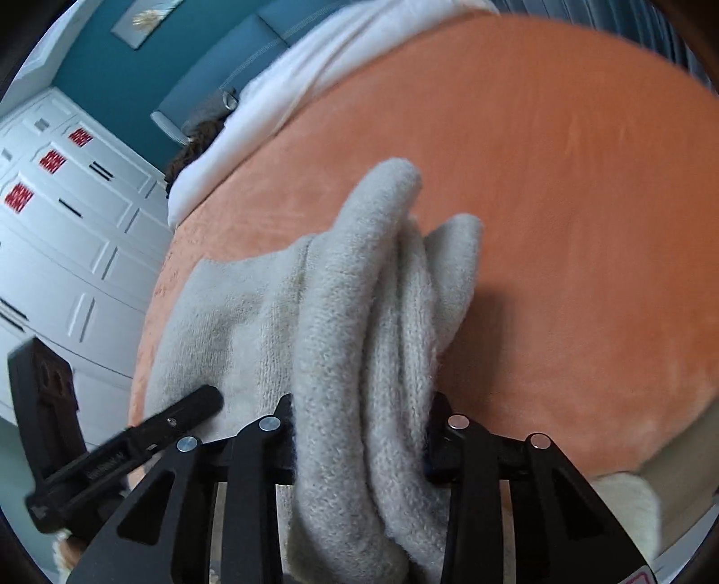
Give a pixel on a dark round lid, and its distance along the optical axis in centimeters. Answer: This photo doesn't show any dark round lid.
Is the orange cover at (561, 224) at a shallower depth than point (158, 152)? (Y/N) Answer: Y
